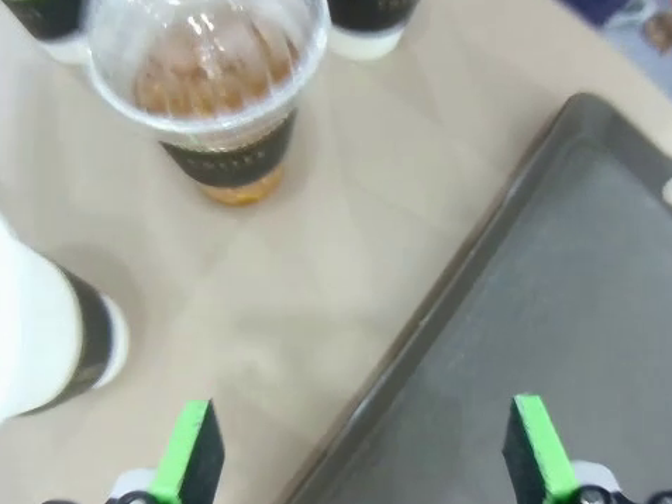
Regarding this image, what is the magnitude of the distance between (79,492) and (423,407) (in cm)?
22.2

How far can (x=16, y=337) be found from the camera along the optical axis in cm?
13.4

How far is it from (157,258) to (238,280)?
0.053m

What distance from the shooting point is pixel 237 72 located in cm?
15.7

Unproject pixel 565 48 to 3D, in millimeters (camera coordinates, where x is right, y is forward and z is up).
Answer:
(179, 354, 163)

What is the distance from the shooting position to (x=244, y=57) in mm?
155

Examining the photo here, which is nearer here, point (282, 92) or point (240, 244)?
point (282, 92)

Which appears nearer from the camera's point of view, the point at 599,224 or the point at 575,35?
the point at 599,224

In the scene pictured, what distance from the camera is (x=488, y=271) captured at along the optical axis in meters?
0.311

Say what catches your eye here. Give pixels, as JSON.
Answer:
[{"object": "clear cup", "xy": [210, 72]}]

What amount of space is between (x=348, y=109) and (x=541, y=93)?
0.477 ft

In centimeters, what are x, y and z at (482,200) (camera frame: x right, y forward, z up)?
(9.5, 32.2, 3.4)

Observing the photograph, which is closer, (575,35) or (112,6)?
(112,6)

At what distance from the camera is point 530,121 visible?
337mm

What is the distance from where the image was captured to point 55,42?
0.285 m

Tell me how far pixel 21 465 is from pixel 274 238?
0.224 meters

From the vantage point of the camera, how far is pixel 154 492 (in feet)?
0.302

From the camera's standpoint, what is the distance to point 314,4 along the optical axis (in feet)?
0.544
